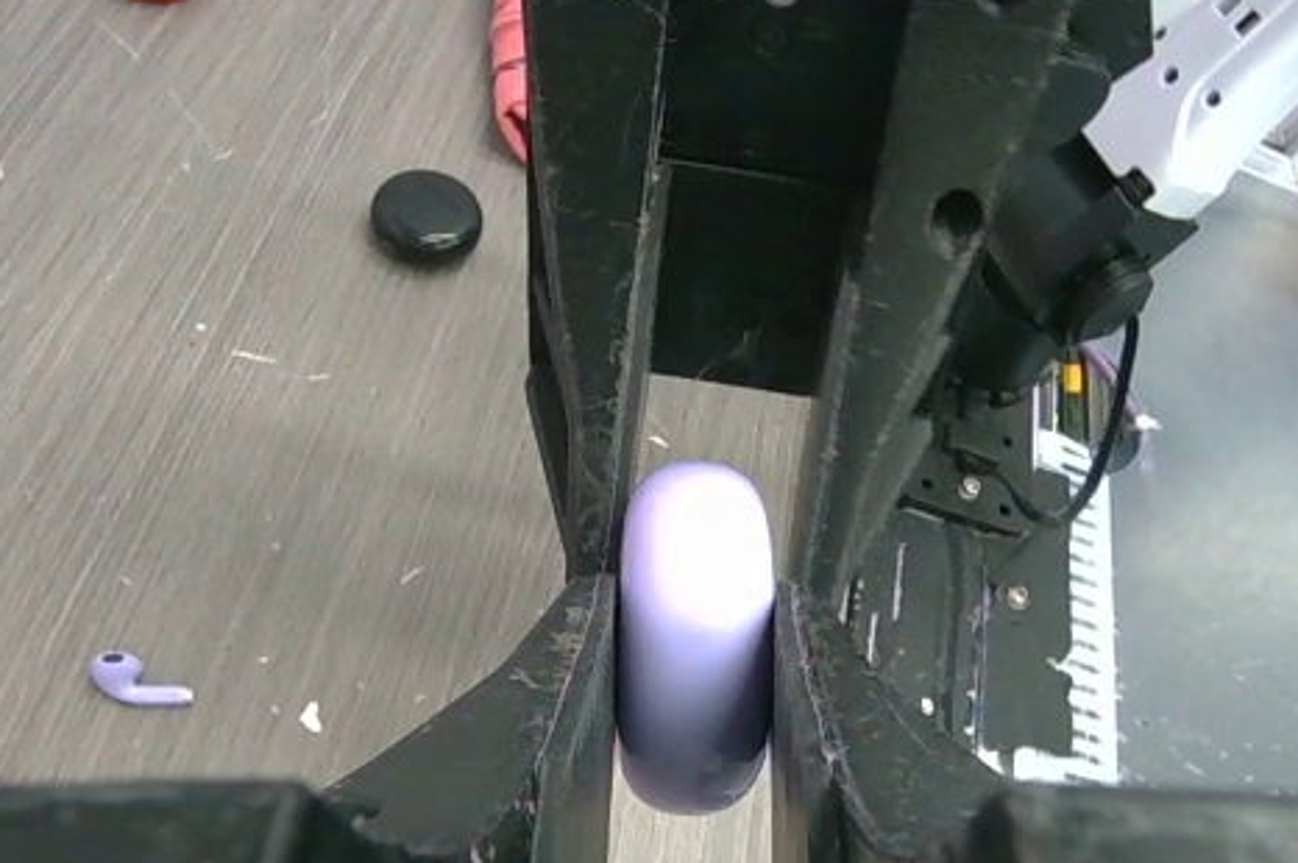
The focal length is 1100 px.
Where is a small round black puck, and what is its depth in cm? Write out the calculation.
Location: (424, 212)
Opposite edges: (371, 218), (480, 218)
Size in the image = 480 - 371 = 109 px
Physical size ≈ 4.7 cm
Depth = focal length × physical size / size in the image = 1100 × 4.7 / 109 = 47.4 cm
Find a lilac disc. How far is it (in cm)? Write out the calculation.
Location: (694, 558)
Opposite edges: (696, 463), (696, 811)
Size in the image = 811 - 463 = 348 px
Physical size ≈ 4.6 cm
Depth = focal length × physical size / size in the image = 1100 × 4.6 / 348 = 14.5 cm
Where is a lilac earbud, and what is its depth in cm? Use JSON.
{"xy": [115, 669], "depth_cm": 35.5}
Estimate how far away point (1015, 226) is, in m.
0.45
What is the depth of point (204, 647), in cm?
38.0
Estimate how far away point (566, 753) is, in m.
0.09
